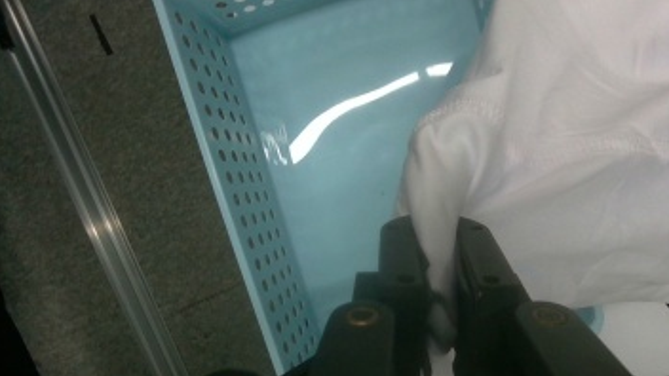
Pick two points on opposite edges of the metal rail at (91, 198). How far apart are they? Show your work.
True size ≈ 8.4 cm
Endpoints: (76, 205), (105, 192)
Size in the image = √((105 - 76)² + (205 - 192)²) = 32 px
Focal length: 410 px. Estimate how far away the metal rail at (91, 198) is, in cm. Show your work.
Distance from the camera = focal length · true size / size in the image = 410 · 8.4 / 32 = 107.6 cm
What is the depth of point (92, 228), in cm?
104.5
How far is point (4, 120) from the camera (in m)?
1.022
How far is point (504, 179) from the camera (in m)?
0.131
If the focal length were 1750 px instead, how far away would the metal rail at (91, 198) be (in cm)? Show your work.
Distance from the camera = focal length · true size / size in the image = 1750 · 8.4 / 32 = 459.4 cm
